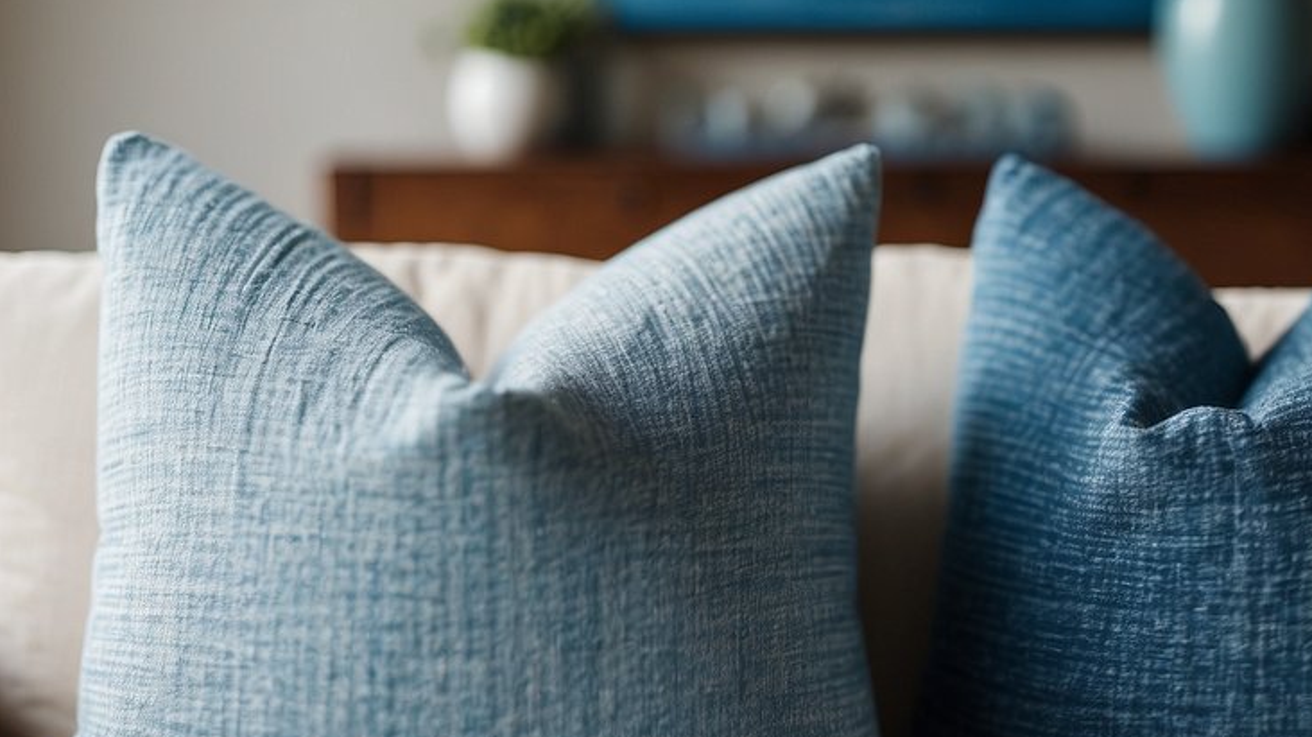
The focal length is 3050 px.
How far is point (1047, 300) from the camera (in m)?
1.916
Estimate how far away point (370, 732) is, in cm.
175.5
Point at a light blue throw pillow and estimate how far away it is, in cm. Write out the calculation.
Position in the image: (474, 624)
Opposite edges: (81, 710), (846, 546)
Span in the image = sqrt((846 - 81)^2 + (710 - 546)^2) = 782 px
Actual span ≈ 45.5 cm
Depth = focal length * actual span / span in the image = 3050 * 45.5 / 782 = 177.5 cm
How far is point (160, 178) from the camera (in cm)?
185.3
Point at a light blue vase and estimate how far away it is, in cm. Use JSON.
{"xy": [1239, 47], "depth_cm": 362.3}
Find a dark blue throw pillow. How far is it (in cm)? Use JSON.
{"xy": [1302, 605], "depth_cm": 182.7}
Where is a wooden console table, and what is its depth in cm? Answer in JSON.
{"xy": [914, 210], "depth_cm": 352.8}
